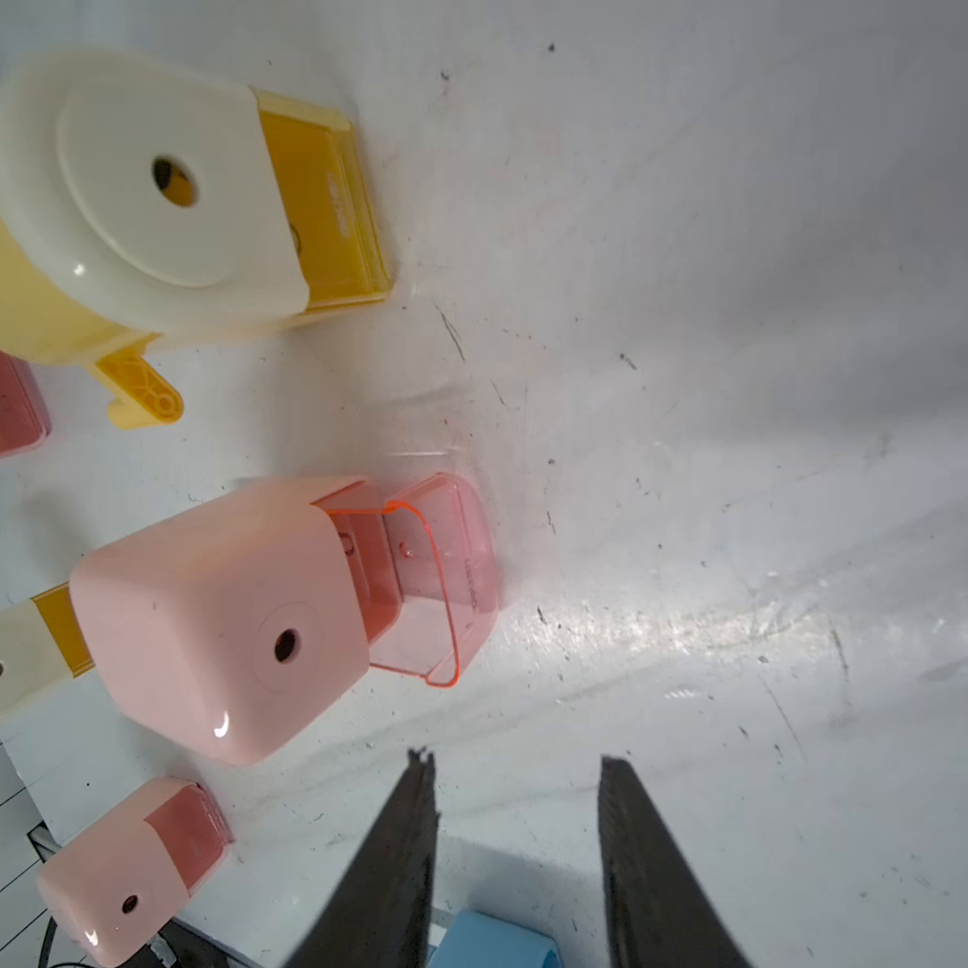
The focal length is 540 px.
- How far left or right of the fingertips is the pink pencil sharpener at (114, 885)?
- Left: 23.1 cm.
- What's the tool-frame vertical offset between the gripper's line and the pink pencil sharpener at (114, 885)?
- Down: 24.0 cm.
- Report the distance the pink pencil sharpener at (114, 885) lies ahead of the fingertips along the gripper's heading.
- 11.6 cm.
